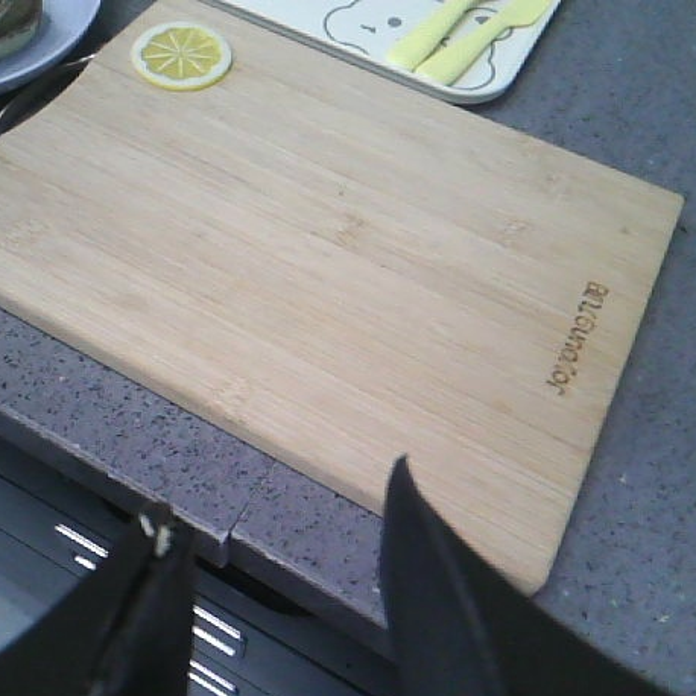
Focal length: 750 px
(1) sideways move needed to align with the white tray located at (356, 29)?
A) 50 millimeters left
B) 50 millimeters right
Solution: B)
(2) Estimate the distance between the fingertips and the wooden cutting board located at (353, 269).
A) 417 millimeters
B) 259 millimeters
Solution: B)
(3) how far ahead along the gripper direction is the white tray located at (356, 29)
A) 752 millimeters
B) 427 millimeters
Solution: B)
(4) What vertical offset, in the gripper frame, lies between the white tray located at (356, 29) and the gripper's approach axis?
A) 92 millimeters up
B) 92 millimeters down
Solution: A)
